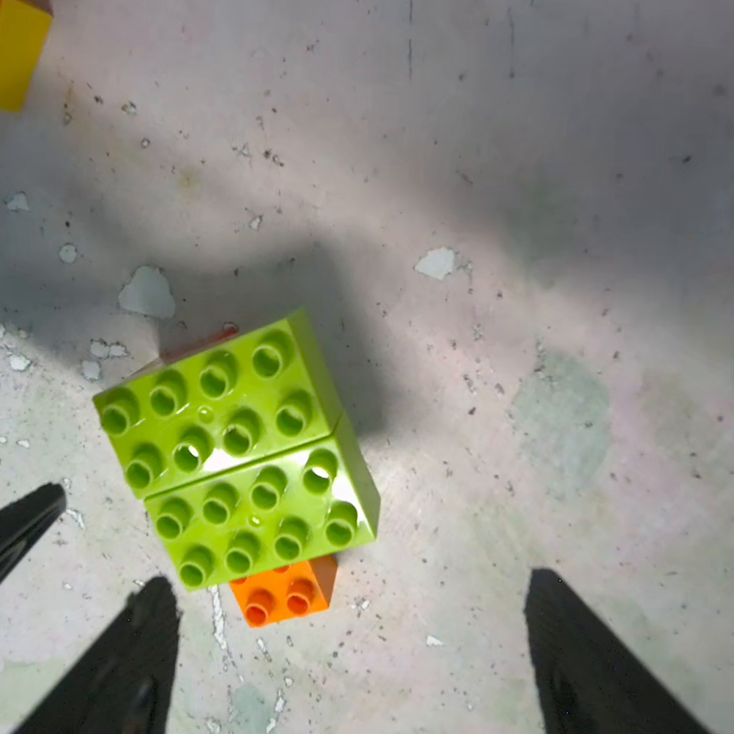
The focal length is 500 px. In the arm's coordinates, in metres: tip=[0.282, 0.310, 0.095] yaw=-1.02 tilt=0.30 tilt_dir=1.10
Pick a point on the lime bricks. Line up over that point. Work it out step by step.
Lime bricks: pixel (238, 458)
Going straight down, the gripper lands at: (378, 413)
Error right in the image ≈ -0.035 m
Error up in the image ≈ 0.003 m
Image right, in the arm's axes = (cos(yaw), sin(yaw)) = (cos(-1.02), sin(-1.02)) = (0.523, -0.852)
Image up, in the arm's axes = (-sin(yaw), cos(yaw)) = (0.852, 0.523)
Move = error right · image right + error up · image up = -0.035 · (0.523, -0.852) + 0.003 · (0.852, 0.523) = (-0.016, 0.031) m
New position = tip + move = (0.282, 0.310) + (-0.016, 0.031) = (0.266, 0.341) m
Distance to move = √((-0.016)² + 0.031²) = 0.035 m
Already lined up (within 0.02 m)? 0.035 ≥ 0.02, so no
